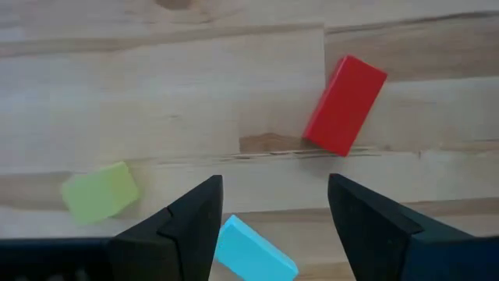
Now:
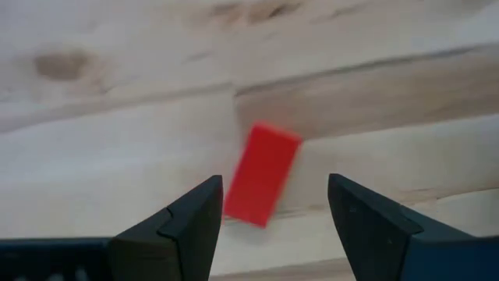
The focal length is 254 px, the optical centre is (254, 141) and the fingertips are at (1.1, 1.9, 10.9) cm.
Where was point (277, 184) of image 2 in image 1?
[362, 114]
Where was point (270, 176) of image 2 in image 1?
[357, 105]
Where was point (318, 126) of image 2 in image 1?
[398, 70]
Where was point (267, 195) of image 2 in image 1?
[352, 124]
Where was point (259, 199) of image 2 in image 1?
[344, 127]
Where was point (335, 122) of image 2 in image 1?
[414, 67]
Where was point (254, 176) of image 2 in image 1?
[342, 104]
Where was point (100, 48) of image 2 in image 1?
out of view
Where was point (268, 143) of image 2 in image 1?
[359, 73]
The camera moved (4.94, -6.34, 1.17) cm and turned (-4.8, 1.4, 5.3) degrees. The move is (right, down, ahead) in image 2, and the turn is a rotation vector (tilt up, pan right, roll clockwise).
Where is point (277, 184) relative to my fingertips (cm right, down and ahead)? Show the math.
Match in image 1: (362, 114)
Lens distortion: small
Corrected for the turn = (362, 114) rotated by (4.8, -1.4, -5.3) degrees = (352, 83)
Shift in y = 83 − 184 = -101 px
Pixels from centre = 83 − 141 = -58 px
Depth = (focal length × move down − pixels from centre × move ahead) / shift = (254 × (-6.34) − (-58) × 1.17) / (-101) = (-1610.36 − (-67.86)) / (-101) = -1542.5 / (-101) = 15.3 cm
Right of the camera = (x − centre x) × depth / focal length = (277 − 254) × 15.3 / 254 = 1.4 cm
Down from the camera = (y − centre y) × depth / focal length = (184 − 141) × 15.3 / 254 = 2.6 cm
Offset = (right, down, depth) − fingertips = (1.4, 2.6, 15.3) − (1.1, 1.9, 10.9) = (0.3, 0.7, 4.4) cm
Between the fingers? no
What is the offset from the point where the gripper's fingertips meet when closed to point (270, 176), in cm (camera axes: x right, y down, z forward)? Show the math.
Match in image 1: (357, 105)
Lens distortion: small
Corrected for the turn = (357, 105) rotated by (4.8, -1.4, -5.3) degrees = (347, 74)
Shift in y = 74 − 176 = -102 px
Pixels from centre = 74 − 141 = -67 px
Depth = (focal length × move down − pixels from centre × move ahead) / shift = (254 × (-6.34) − (-67) × 1.17) / (-102) = (-1610.36 − (-78.39)) / (-102) = -1531.97 / (-102) = 15.0 cm
Right of the camera = (x − centre x) × depth / focal length = (270 − 254) × 15.0 / 254 = 0.9 cm
Down from the camera = (y − centre y) × depth / focal length = (176 − 141) × 15.0 / 254 = 2.1 cm
Offset = (right, down, depth) − fingertips = (0.9, 2.1, 15.0) − (1.1, 1.9, 10.9) = (-0.2, 0.2, 4.1) cm
Between the fingers? no
